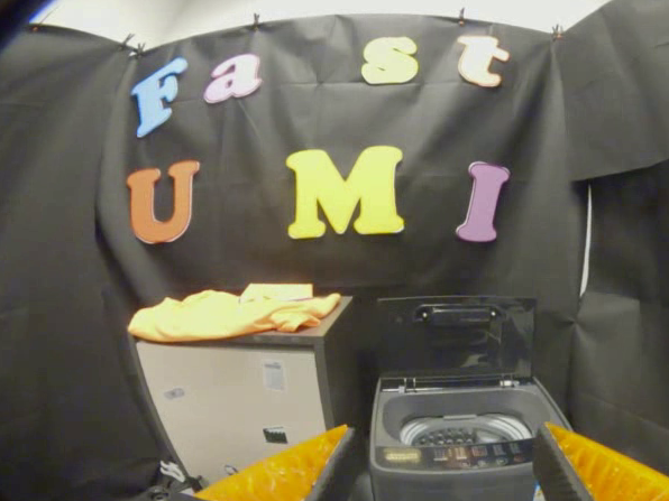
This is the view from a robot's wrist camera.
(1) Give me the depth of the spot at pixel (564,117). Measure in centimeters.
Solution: 98.2 centimeters
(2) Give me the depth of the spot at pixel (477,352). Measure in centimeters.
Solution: 71.6 centimeters
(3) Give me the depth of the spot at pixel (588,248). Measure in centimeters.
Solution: 94.6 centimeters
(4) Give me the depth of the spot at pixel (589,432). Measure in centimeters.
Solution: 76.1 centimeters
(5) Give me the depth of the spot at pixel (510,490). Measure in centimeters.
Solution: 42.0 centimeters
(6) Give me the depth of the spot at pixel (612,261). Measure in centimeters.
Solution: 82.3 centimeters
